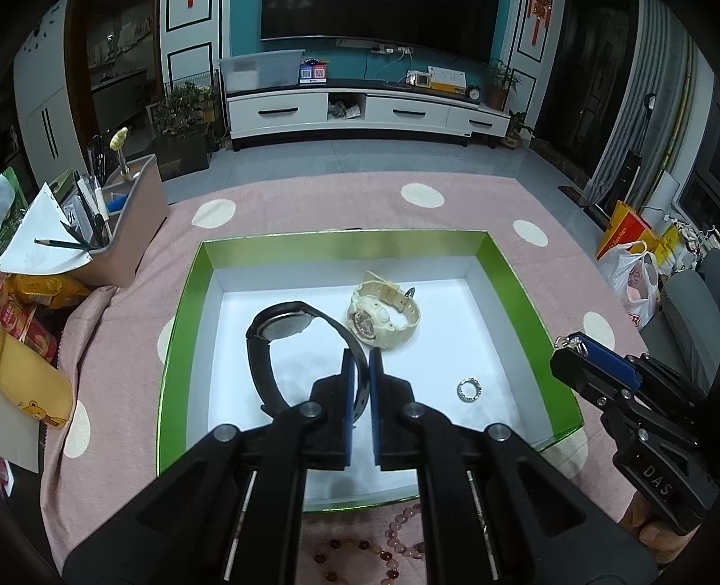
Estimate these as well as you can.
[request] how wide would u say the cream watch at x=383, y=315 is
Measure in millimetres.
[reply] about 60 millimetres
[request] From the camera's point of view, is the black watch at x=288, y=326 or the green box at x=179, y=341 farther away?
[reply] the green box
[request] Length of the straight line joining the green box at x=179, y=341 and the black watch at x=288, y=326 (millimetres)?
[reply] about 98 millimetres
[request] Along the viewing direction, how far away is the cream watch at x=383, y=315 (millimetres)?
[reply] about 218 millimetres
